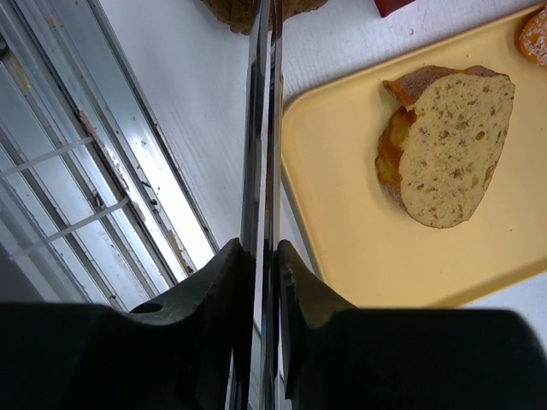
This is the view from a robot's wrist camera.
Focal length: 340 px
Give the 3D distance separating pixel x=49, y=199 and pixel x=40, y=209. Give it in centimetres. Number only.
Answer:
1.0
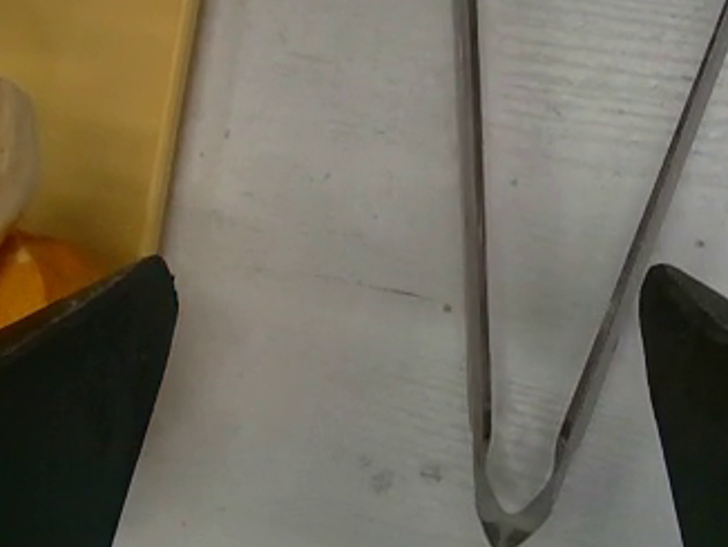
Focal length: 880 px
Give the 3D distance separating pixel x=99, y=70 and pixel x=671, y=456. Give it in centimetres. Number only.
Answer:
21.5
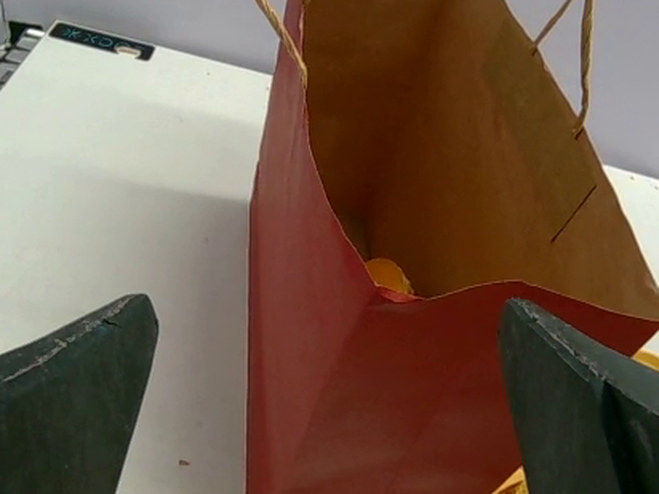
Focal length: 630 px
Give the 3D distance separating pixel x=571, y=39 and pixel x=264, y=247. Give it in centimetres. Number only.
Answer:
49.7
